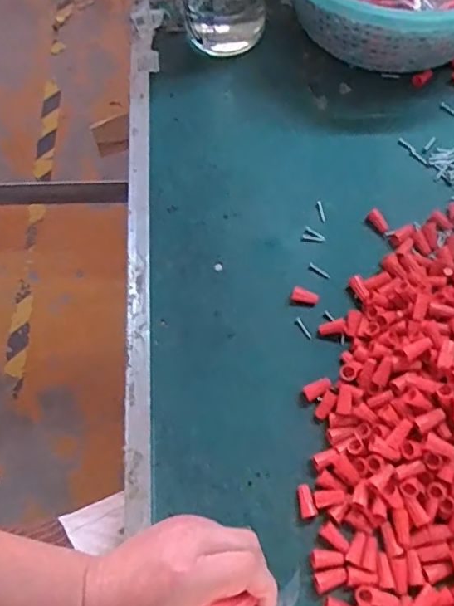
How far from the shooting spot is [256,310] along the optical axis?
48.4 cm

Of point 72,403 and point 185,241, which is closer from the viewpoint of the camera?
point 185,241

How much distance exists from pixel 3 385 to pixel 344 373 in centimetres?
99.5

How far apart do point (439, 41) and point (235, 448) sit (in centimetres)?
42.6

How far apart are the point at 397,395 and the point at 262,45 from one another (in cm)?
40.9

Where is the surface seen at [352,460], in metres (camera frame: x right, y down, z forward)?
(0.094, 0.117, 0.419)

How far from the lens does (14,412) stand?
3.855 ft

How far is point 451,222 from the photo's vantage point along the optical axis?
49.7cm

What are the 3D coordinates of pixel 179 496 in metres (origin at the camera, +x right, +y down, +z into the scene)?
(-0.036, 0.147, 0.428)

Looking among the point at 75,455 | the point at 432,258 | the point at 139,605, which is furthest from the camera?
the point at 75,455

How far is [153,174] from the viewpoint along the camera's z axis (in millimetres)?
544

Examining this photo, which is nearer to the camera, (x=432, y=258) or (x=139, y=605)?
(x=139, y=605)

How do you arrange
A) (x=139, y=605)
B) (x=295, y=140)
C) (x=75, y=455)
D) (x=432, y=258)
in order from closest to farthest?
1. (x=139, y=605)
2. (x=432, y=258)
3. (x=295, y=140)
4. (x=75, y=455)

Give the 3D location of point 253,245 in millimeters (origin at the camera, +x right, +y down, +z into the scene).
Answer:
(25, -54, 506)

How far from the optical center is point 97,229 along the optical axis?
1346 mm

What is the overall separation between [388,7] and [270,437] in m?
0.403

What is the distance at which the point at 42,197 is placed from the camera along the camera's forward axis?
1.313m

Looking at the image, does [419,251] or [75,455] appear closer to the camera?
[419,251]

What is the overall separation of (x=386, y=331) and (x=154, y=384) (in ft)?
0.646

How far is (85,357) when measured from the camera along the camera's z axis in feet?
4.063

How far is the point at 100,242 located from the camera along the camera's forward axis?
4.406 ft

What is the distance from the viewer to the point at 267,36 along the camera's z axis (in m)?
0.601

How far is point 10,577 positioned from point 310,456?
22.2 cm
